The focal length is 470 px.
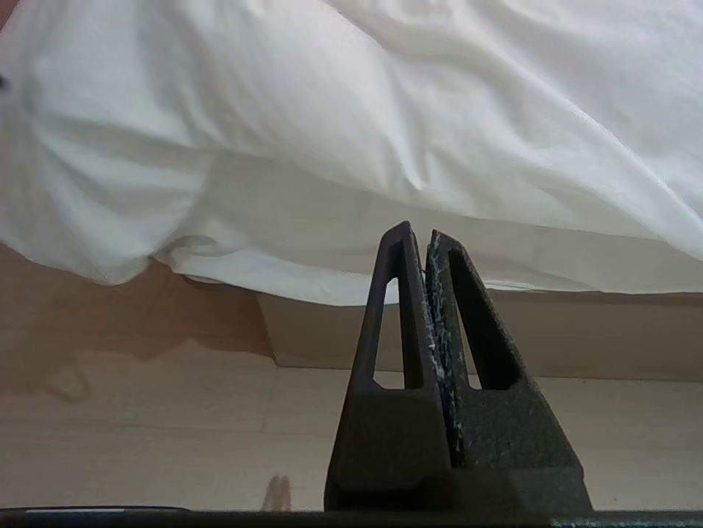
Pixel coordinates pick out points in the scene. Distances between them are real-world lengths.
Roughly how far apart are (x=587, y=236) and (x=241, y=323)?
708mm

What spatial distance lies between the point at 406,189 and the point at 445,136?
0.059 m

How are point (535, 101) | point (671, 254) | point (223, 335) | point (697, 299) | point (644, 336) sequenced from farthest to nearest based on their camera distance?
point (223, 335) > point (644, 336) > point (697, 299) > point (671, 254) > point (535, 101)

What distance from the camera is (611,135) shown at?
39.7cm

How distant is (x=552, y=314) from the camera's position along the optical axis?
0.696 metres

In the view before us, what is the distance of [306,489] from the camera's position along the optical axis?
0.723 metres

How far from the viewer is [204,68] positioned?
41.9cm

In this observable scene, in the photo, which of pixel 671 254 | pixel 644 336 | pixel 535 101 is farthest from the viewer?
pixel 644 336

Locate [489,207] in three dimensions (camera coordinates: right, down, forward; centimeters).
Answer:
(12.9, -5.2, 43.0)

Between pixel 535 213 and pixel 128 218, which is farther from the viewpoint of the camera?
pixel 128 218

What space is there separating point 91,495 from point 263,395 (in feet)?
0.944

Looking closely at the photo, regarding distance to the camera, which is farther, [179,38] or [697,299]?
[697,299]

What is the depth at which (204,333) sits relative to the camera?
3.145 feet

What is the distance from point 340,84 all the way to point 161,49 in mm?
162

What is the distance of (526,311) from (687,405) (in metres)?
0.364

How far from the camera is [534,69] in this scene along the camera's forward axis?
40.4 centimetres

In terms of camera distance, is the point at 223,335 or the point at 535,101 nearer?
the point at 535,101

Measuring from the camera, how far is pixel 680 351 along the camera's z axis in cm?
72.8

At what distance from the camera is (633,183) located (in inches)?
15.69

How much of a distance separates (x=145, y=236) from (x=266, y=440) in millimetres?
419

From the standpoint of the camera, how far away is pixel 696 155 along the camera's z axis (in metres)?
0.395

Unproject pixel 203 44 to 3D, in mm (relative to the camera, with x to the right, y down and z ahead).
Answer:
(-123, -183, 406)

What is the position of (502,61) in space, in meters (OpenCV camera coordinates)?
(0.130, -0.172, 0.393)
